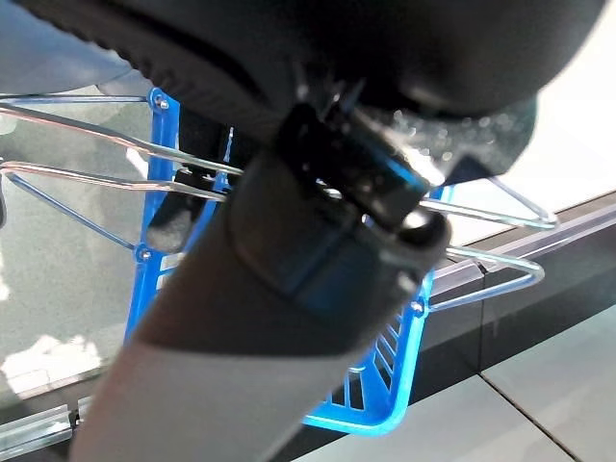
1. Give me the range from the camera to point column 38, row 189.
451 mm, roughly.
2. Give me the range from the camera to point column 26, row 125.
425 mm, roughly.
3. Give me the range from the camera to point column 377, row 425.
275 mm, roughly.
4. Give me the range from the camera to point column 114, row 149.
464 mm, roughly.
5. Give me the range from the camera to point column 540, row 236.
678 mm, roughly.
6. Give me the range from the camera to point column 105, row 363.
559 mm, roughly.
